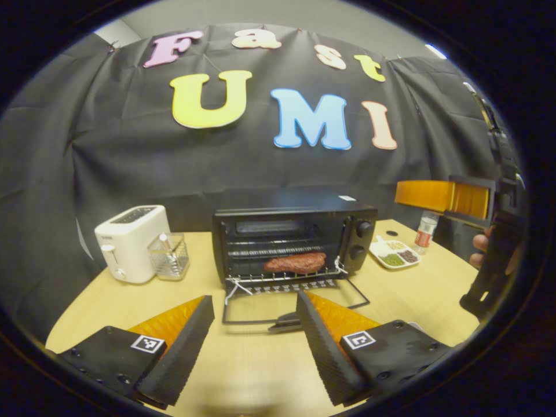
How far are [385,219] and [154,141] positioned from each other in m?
1.177

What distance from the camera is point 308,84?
670 millimetres

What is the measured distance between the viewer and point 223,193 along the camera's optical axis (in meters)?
0.701

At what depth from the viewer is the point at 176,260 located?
0.379 meters

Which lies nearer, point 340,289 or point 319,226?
point 340,289

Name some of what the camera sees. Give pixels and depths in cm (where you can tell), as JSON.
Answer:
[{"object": "wire rack", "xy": [283, 277]}, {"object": "clear holder", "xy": [169, 256]}, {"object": "toaster", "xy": [132, 243], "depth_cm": 31.5}, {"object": "oven", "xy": [295, 240], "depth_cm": 53.7}, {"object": "bottle", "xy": [425, 230]}, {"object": "sectioned plate", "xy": [394, 253], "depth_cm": 50.0}]

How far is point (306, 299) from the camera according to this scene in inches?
5.01

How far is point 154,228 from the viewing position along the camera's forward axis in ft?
1.376

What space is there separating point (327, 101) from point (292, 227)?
67.8 cm

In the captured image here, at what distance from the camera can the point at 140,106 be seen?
1.629 feet

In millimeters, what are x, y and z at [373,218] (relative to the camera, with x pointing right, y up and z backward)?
(222, -25, -385)

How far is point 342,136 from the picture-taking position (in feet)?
2.499

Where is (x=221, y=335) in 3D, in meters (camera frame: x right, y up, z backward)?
(-0.089, -0.259, -0.246)

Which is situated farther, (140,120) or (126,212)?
(140,120)

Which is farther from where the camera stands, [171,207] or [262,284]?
[171,207]

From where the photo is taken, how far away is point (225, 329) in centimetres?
26.2

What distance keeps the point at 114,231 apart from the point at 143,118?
0.563 m

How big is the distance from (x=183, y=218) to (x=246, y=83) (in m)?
0.708
